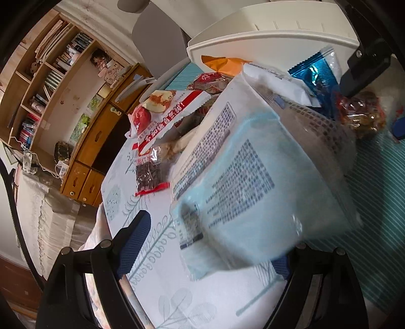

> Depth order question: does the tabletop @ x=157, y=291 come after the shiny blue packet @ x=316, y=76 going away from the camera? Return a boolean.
True
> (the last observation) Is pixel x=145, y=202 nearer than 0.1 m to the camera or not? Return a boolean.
False
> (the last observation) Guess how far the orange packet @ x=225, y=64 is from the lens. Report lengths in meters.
From the lens, the orange packet @ x=225, y=64 is about 0.136 m away.
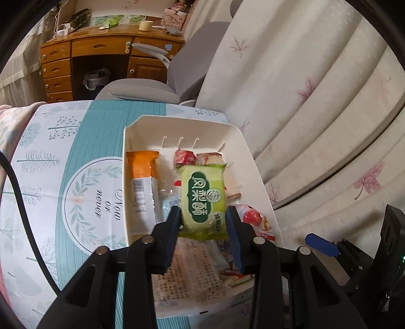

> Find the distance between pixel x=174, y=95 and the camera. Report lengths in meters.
The range from the camera to pixel x=174, y=95 is 0.457 m.
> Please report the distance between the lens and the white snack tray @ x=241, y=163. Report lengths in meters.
The white snack tray @ x=241, y=163 appears at a camera distance of 0.334 m.
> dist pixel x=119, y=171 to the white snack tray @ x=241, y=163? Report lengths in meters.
Measured point to point, pixel x=119, y=171 and the white snack tray @ x=241, y=163 are 0.256 m apart.
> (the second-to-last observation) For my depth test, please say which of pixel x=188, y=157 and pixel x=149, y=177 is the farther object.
Looking at pixel x=188, y=157 and pixel x=149, y=177, the one further back is pixel x=149, y=177.
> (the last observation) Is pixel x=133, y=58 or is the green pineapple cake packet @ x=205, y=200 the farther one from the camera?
Of pixel x=133, y=58 and the green pineapple cake packet @ x=205, y=200, the one farther from the camera is pixel x=133, y=58.
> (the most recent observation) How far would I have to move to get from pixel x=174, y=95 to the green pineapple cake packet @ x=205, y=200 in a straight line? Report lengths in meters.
Pixel x=174, y=95 and the green pineapple cake packet @ x=205, y=200 sit about 0.438 m from each other.
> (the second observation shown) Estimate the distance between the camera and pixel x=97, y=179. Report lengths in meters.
From where the picture was taken, pixel x=97, y=179 is about 0.252 m away.
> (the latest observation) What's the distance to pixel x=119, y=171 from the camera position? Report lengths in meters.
Relative to the camera, pixel x=119, y=171 sits at a depth of 0.279 m.
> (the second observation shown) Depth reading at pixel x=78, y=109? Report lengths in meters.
Looking through the camera, pixel x=78, y=109 is about 0.304 m away.
